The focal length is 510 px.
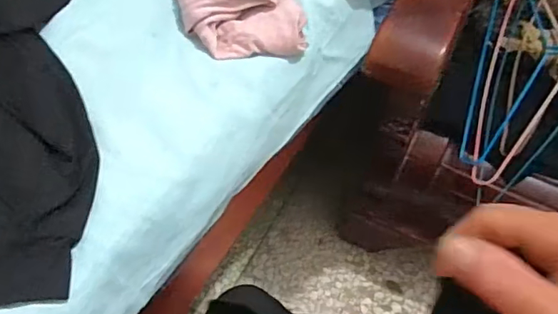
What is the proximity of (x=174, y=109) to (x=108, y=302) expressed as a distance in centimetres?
22.4

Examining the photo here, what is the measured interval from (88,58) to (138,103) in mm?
108

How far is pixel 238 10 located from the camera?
645 mm

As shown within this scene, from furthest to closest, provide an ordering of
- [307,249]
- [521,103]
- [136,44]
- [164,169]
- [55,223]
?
1. [307,249]
2. [521,103]
3. [136,44]
4. [164,169]
5. [55,223]

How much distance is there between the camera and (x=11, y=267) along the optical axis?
1.493 ft

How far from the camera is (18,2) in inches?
26.24

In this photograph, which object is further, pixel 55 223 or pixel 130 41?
pixel 130 41

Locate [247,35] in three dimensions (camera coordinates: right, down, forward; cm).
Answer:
(-4.0, -15.4, 63.4)

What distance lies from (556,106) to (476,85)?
126 millimetres

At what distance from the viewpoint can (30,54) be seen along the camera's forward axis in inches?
23.88

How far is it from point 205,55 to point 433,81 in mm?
291

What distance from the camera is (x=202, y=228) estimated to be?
58.5 cm

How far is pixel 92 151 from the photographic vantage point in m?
0.533

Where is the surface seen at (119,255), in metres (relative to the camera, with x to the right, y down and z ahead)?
(-0.158, 0.097, 0.496)

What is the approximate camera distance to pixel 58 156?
20.67 inches

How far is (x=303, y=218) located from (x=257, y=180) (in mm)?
320

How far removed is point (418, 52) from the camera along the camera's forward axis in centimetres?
65.0

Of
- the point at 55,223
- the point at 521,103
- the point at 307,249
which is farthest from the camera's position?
the point at 307,249

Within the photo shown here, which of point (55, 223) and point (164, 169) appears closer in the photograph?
point (55, 223)

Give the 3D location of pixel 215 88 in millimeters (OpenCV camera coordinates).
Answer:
(-78, -84, 611)

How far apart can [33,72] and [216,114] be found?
228 millimetres

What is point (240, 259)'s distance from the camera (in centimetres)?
107.8

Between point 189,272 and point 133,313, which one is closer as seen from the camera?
point 133,313
